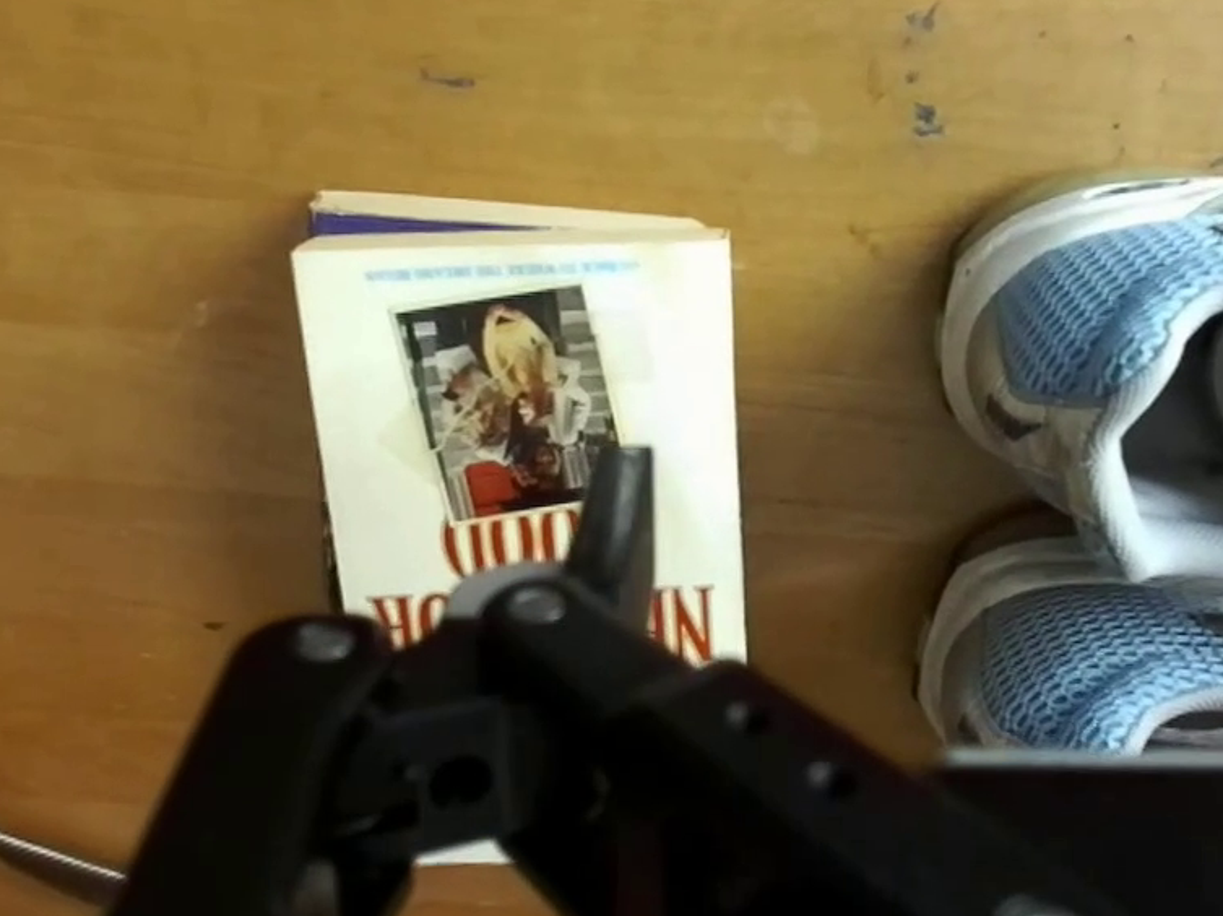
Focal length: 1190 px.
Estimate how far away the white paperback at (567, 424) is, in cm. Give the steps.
Real size ≈ 10.4 cm
Edges: (319, 435), (733, 418)
Size in pixels = √((733 - 319)² + (435 - 418)²) = 414 px
Distance = focal length × real size / size in pixels = 1190 × 10.4 / 414 = 29.9 cm
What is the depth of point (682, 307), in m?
0.292
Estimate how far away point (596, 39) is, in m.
0.318
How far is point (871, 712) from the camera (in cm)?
37.8
